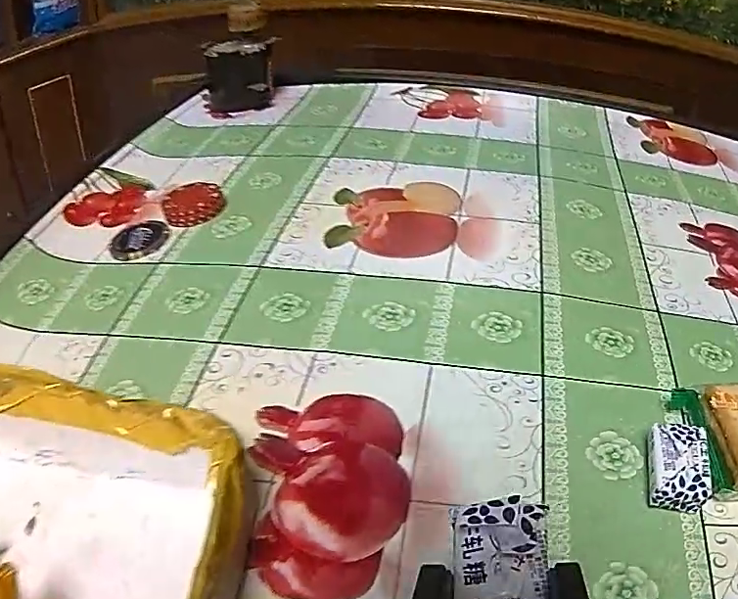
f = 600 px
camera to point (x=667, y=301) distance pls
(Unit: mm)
282
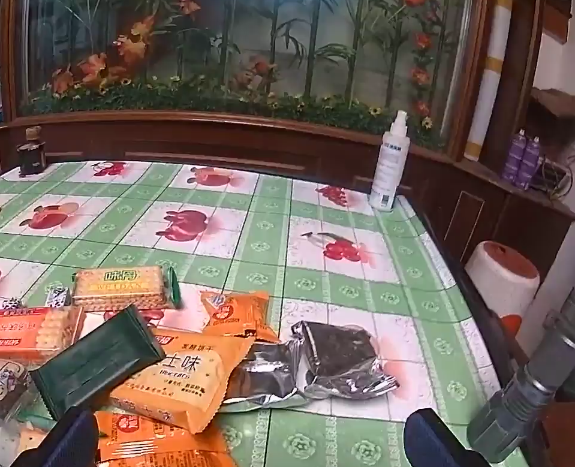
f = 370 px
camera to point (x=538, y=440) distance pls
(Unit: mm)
226
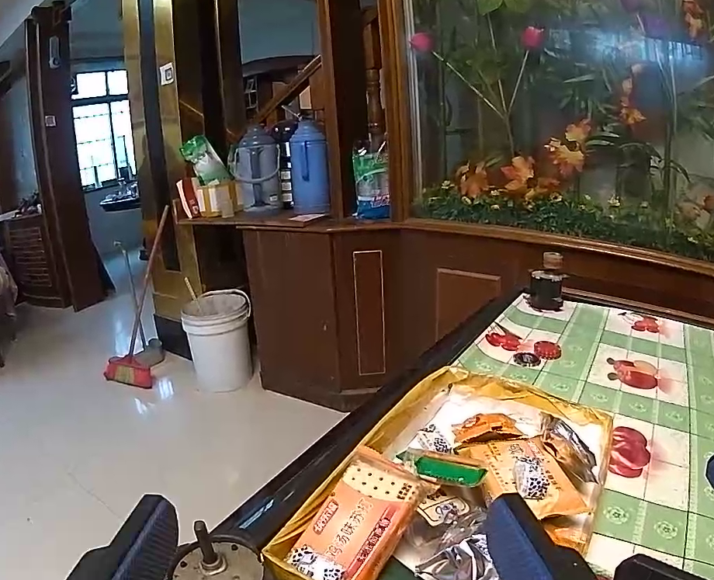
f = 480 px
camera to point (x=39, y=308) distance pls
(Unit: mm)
3422
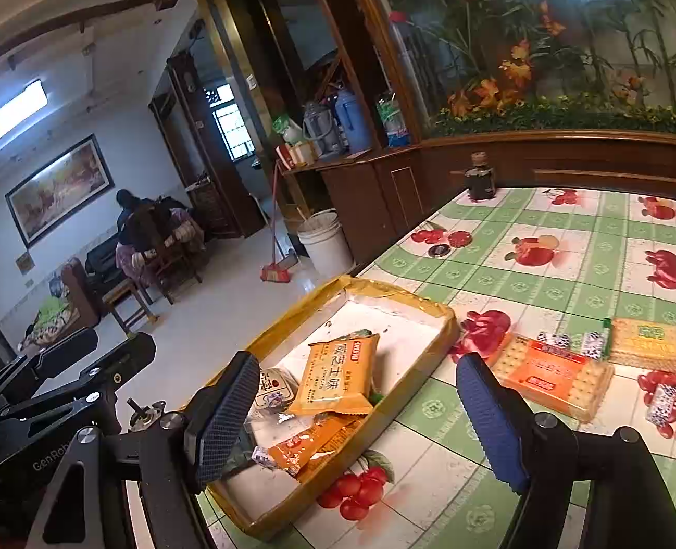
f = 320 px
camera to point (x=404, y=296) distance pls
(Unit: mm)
366
